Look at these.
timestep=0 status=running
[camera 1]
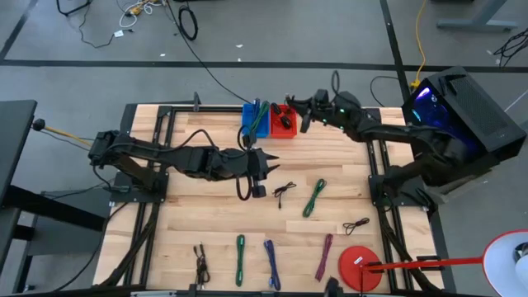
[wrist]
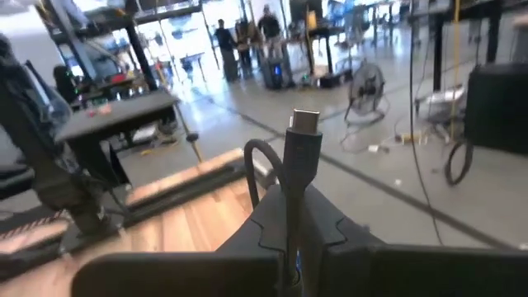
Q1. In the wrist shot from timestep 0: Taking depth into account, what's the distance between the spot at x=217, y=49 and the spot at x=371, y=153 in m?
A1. The distance is about 4.02 m.

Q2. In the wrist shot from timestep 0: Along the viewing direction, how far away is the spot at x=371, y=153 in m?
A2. I'd estimate 2.30 m.

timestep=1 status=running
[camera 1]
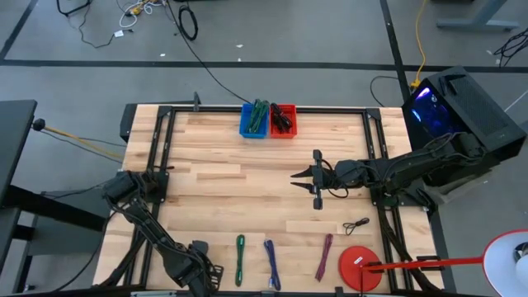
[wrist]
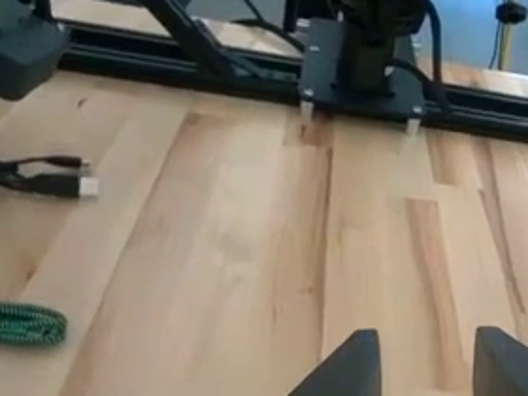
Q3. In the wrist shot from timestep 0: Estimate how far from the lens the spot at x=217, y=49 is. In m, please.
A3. 5.26 m, roughly.

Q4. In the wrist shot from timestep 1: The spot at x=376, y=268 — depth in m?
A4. It's 0.44 m away.

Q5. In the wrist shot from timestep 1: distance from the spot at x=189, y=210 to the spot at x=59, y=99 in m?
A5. 0.19 m or so.

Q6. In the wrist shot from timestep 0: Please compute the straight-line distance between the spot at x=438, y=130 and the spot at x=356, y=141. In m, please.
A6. Around 0.68 m.

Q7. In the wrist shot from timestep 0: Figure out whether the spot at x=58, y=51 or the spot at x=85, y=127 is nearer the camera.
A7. It's the spot at x=85, y=127.

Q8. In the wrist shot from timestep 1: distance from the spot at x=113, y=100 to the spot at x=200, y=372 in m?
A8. Around 0.32 m.

